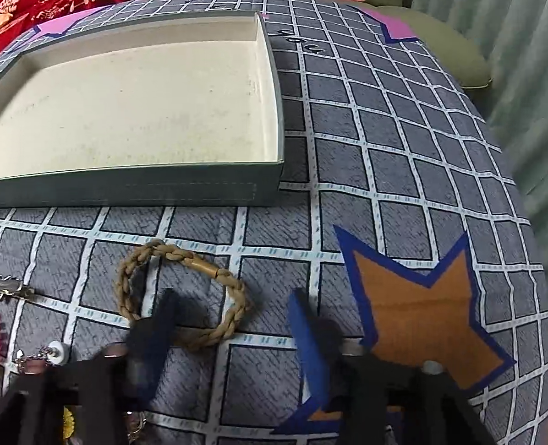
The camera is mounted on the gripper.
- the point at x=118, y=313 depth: 11.3 centimeters
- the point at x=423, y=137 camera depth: 20.6 centimeters
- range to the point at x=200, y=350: 11.1 centimeters
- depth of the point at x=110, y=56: 21.9 centimeters
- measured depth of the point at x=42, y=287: 11.0 centimeters
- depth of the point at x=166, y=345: 8.9 centimeters
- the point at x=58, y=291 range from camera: 11.1 centimeters
